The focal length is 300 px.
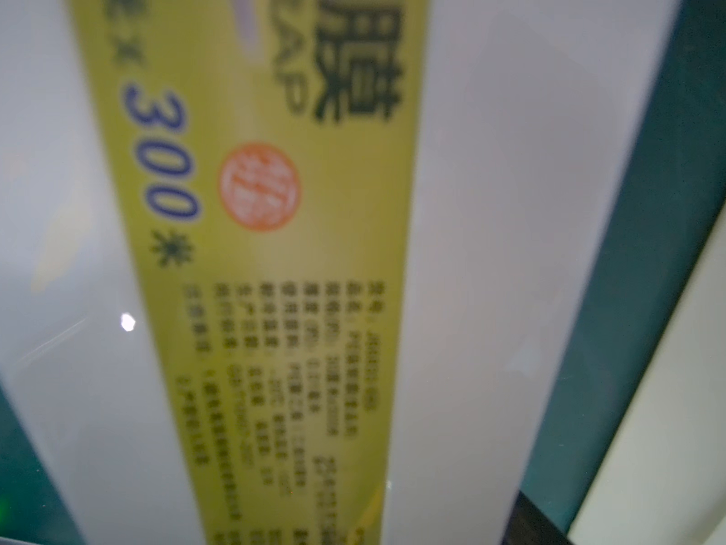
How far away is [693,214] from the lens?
0.141m

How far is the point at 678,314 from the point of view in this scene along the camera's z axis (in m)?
0.152

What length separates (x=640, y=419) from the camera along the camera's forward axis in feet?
0.546

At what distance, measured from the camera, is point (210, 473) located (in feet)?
0.153

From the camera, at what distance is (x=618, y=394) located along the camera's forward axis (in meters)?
0.173

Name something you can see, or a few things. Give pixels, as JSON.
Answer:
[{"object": "lid", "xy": [514, 235]}]

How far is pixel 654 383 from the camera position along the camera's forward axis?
161mm

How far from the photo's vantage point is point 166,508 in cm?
5.3

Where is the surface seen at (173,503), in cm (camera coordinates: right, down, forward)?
(-3.7, 4.2, 5.2)

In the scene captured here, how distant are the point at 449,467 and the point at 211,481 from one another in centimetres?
5.4

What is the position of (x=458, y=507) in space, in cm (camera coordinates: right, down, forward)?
(2.6, 6.1, 8.4)

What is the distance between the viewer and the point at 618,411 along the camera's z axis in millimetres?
178
